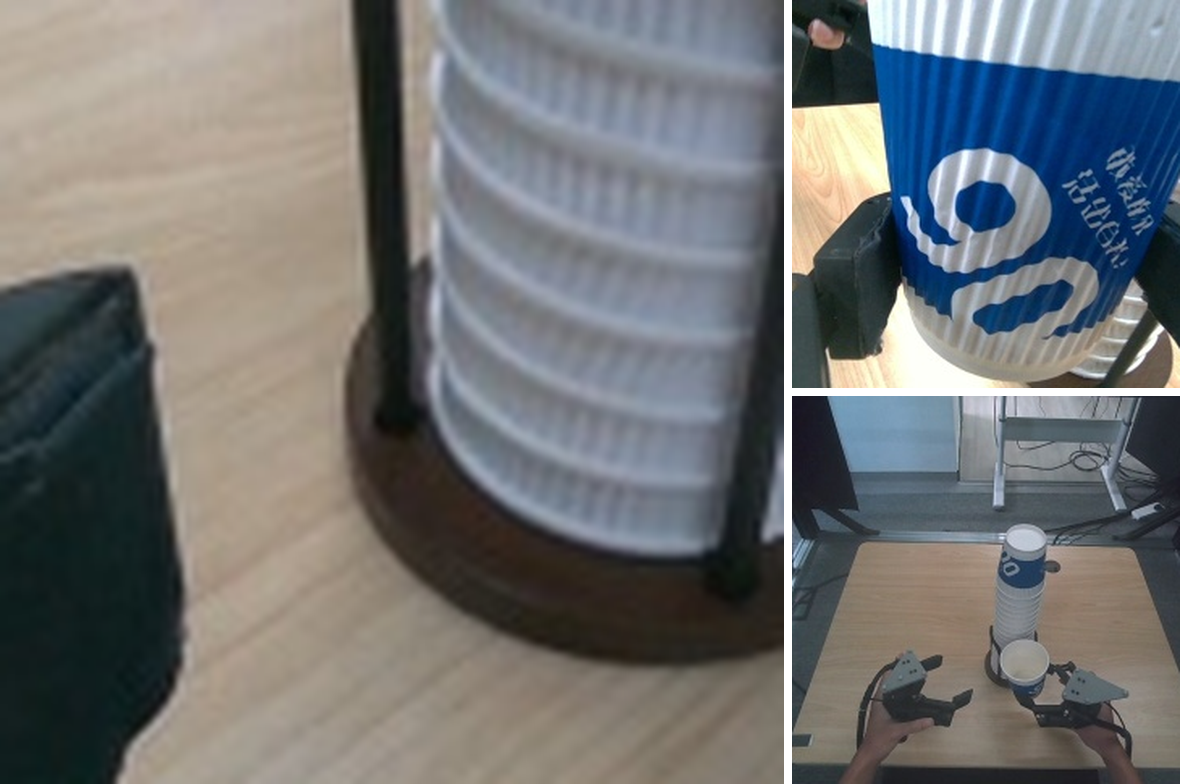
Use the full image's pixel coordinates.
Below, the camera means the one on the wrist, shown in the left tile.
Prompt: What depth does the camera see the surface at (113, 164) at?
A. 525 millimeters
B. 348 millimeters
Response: B

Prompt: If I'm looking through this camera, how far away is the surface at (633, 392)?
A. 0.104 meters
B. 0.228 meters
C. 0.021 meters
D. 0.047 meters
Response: B

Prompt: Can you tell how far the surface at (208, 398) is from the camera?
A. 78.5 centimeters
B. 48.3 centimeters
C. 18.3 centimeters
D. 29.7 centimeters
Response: D

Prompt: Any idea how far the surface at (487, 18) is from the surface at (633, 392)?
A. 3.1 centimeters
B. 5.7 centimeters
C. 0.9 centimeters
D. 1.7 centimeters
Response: B

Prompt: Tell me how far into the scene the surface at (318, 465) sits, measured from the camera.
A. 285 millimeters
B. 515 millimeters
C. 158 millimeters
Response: A

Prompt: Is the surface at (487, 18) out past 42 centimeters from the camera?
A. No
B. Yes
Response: A

